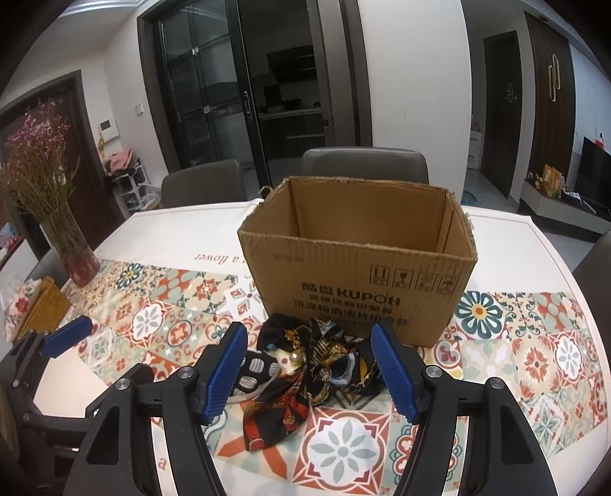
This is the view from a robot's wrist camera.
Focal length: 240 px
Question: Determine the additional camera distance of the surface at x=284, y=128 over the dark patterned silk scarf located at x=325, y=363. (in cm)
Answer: 277.0 cm.

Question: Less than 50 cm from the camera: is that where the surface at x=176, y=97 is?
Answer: Nope.

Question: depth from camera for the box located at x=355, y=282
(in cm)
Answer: 21.9 cm.

